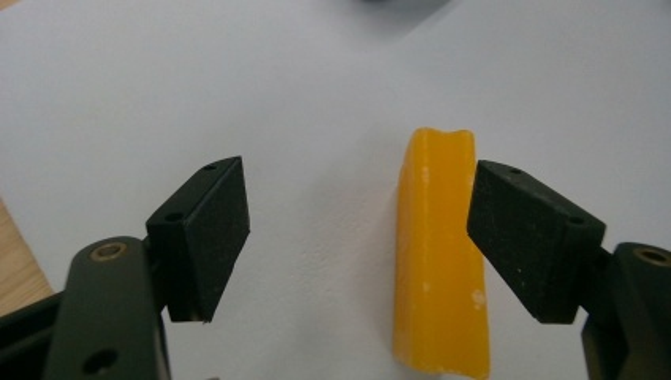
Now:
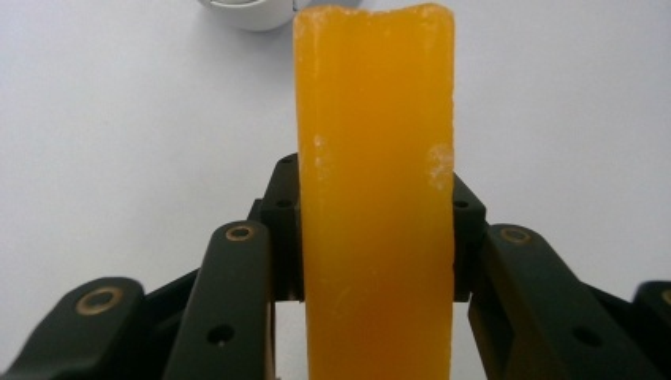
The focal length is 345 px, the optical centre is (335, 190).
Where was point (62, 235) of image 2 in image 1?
[163, 101]
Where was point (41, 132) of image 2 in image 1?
[174, 29]
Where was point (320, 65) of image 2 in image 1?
moved
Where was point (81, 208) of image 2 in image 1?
[186, 86]
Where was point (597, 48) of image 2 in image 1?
[642, 63]
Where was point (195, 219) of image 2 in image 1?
[281, 113]
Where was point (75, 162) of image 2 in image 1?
[193, 53]
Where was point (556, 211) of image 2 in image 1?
[600, 173]
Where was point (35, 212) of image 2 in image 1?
[147, 81]
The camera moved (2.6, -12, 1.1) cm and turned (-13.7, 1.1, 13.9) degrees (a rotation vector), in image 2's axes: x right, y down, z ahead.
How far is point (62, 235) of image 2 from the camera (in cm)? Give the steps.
In image 1: (163, 101)
Lens distortion: small
With the camera's turn undone = (163, 101) rotated by (13.7, -1.1, -13.9) degrees = (112, 56)
Disparity in y = 56 − 235 = -179 px
Pixels from centre = 56 − 190 = -134 px
Depth = (focal length × move down − pixels from centre × move ahead) ÷ disparity = (345 × (-12) − (-134) × 1.1) ÷ (-179) = (-4140 − (-147.4)) ÷ (-179) = -3992.6 ÷ (-179) = 22.3 cm
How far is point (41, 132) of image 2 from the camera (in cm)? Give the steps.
In image 1: (174, 29)
Lens distortion: small
With the camera's turn undone = (174, 29) rotated by (13.7, -1.1, -13.9) degrees = (92, -33)
Disparity in y = -33 − 132 = -165 px
Pixels from centre = -33 − 190 = -223 px
Depth = (focal length × move down − pixels from centre × move ahead) ÷ disparity = (345 × (-12) − (-223) × 1.1) ÷ (-165) = (-4140 − (-245.3)) ÷ (-165) = -3894.7 ÷ (-165) = 23.6 cm
